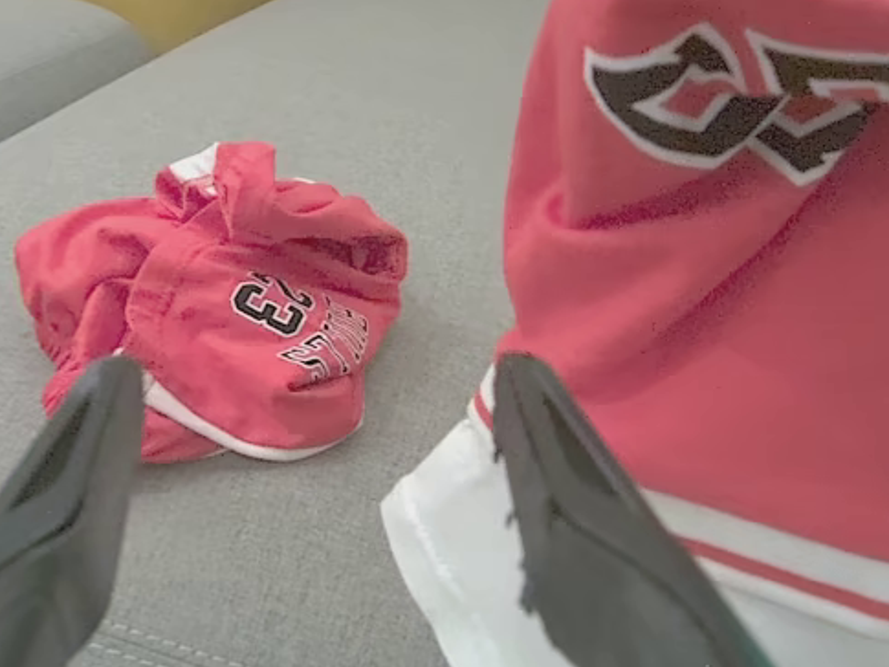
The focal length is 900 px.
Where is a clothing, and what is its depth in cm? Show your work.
Position in the image: (228, 277)
Edges: (24, 302), (400, 302)
Span in pixels = 400 - 24 = 376 px
Real span ≈ 17.5 cm
Distance from the camera = focal length · real span / span in pixels = 900 · 17.5 / 376 = 41.9 cm
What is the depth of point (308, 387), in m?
0.38
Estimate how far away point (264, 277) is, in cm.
39.6
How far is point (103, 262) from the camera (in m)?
0.39
